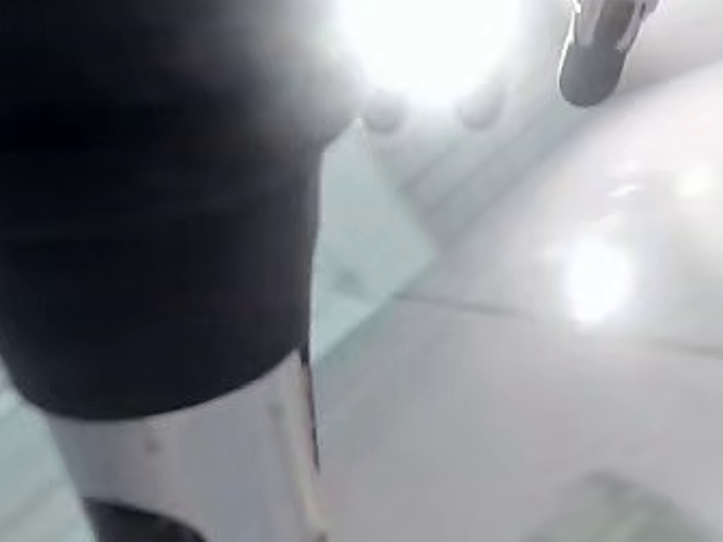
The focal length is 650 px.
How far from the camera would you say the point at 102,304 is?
67 mm

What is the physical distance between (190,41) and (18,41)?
0.014 metres

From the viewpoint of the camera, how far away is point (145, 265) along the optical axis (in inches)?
2.56

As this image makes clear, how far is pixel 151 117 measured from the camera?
0.060m

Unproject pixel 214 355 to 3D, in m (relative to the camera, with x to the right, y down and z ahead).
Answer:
(-0.016, 0.010, 0.073)

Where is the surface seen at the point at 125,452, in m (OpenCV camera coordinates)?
(-0.028, 0.021, 0.076)

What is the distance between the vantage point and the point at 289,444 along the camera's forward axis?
0.273 feet

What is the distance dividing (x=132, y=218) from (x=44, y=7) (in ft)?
0.061

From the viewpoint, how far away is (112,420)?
7.4 cm

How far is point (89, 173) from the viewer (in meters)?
0.059

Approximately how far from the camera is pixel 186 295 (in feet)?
0.223

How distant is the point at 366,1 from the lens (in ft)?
0.206

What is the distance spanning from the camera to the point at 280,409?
8.0 cm

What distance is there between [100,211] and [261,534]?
53mm

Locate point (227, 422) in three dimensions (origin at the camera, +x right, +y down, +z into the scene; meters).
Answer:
(-0.016, 0.018, 0.076)
